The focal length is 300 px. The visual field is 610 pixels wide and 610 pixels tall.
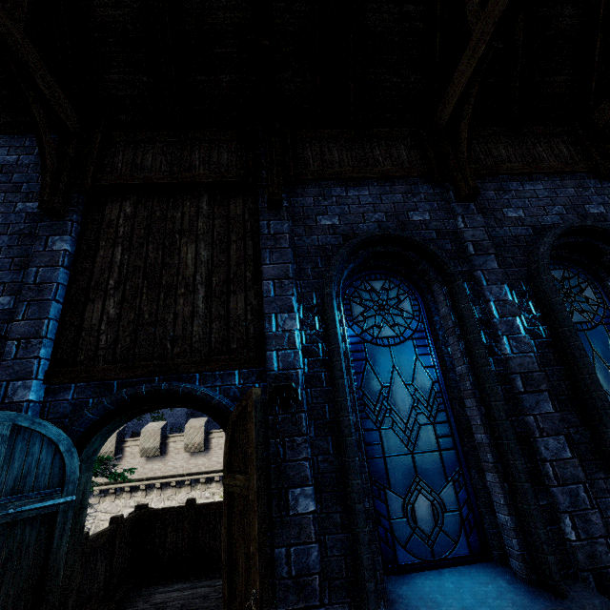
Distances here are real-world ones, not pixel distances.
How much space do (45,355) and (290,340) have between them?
2878mm

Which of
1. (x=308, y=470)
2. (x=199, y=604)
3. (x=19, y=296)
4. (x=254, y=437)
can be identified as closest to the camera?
(x=254, y=437)

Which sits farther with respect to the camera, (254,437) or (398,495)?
(398,495)

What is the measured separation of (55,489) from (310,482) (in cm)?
254

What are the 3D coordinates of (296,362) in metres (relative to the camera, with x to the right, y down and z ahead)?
(-0.10, 0.69, 3.66)

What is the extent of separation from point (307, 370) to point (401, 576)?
94.0 inches

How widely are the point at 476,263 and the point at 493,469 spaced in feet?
8.64

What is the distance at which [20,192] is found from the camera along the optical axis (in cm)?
448

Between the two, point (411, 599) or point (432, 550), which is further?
point (432, 550)

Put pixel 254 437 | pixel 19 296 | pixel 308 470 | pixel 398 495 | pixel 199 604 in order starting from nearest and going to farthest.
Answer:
pixel 254 437 → pixel 308 470 → pixel 398 495 → pixel 19 296 → pixel 199 604

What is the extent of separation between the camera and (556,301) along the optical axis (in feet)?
13.1

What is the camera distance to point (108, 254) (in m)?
4.24

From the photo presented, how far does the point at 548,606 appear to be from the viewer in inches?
106

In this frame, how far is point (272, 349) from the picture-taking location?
3.71 m

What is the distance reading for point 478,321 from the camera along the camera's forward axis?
409cm

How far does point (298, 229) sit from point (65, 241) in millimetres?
3184

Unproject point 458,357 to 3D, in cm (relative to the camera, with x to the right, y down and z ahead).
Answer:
(194, 67, 385)

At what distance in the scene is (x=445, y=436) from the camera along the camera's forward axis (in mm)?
3877

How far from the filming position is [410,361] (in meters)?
4.23

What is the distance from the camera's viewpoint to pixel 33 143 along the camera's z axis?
4859 millimetres

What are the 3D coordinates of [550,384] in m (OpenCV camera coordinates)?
(3.06, 0.99, 3.81)

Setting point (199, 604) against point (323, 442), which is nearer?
point (323, 442)

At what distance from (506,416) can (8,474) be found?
16.3 feet
